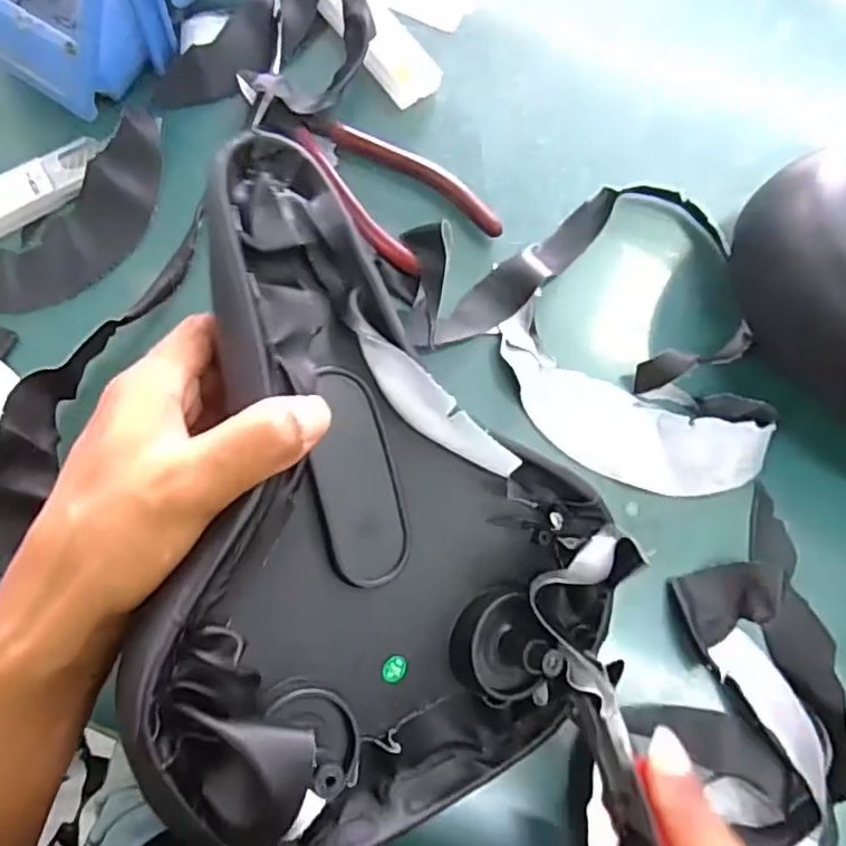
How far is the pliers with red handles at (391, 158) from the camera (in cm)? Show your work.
Edge pixels: (239, 77), (500, 236)
True span ≈ 15.8 cm
Span in pixels = √((500 − 239)² + (236 − 77)²) = 306 px
Focal length ≈ 660 px
Distance = focal length × true span ÷ span in pixels = 660 × 15.8 ÷ 306 = 34.1 cm
